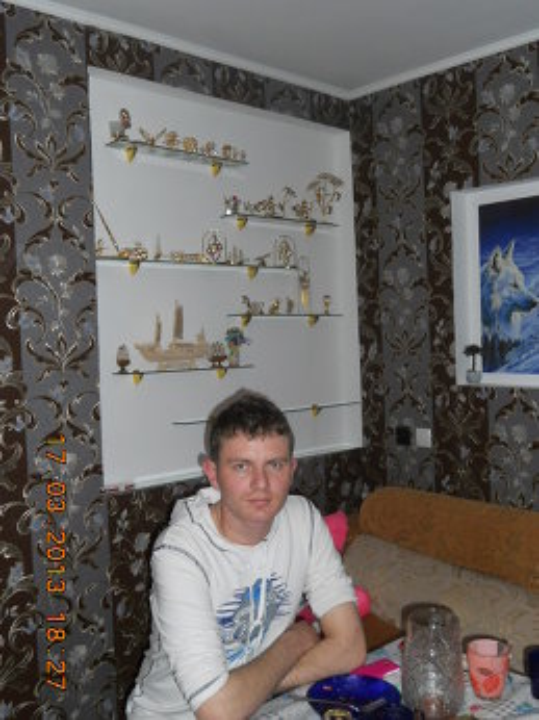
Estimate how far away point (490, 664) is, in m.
1.444
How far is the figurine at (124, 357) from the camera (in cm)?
271.5
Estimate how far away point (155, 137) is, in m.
2.723
